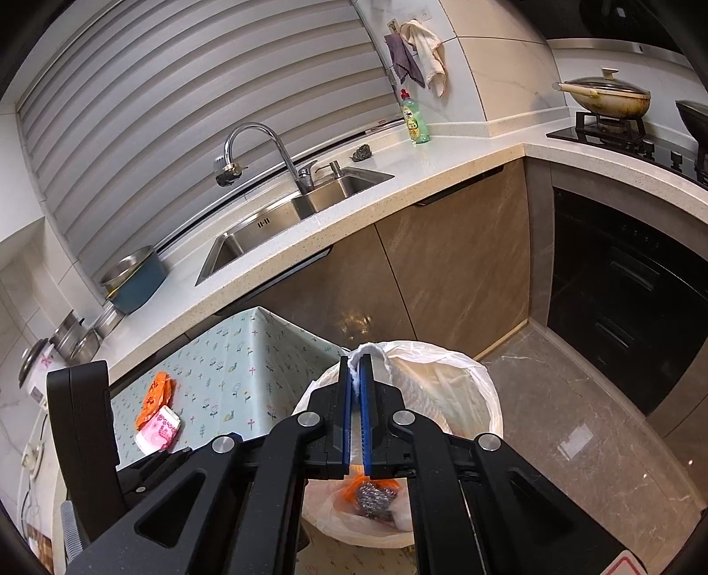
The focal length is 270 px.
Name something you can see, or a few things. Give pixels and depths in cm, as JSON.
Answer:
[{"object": "speckled stone counter", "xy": [398, 190], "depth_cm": 54.4}, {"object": "steel sink", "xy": [283, 212], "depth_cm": 94.9}]

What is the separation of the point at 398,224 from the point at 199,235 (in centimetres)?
80.3

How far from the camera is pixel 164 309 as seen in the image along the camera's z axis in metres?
0.595

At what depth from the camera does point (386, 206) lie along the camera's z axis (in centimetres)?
55.0

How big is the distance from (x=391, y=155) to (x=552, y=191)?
1.796 feet

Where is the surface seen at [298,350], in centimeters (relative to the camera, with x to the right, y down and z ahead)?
(-12.3, 11.4, 57.6)

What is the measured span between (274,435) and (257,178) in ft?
3.597

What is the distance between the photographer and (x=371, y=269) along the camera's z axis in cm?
62.9

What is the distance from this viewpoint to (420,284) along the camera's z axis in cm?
69.9

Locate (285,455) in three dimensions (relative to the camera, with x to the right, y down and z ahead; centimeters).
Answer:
(-1.9, 4.3, 6.4)

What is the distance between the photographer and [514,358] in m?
0.948

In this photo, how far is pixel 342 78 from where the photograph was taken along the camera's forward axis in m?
0.857

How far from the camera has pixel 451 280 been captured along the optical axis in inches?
28.72

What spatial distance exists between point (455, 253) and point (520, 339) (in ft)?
1.977

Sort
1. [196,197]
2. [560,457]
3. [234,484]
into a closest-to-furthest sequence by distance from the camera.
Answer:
[234,484] < [560,457] < [196,197]

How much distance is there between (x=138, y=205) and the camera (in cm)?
82.3

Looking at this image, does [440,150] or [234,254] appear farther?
[234,254]

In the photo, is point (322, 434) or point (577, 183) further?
point (577, 183)
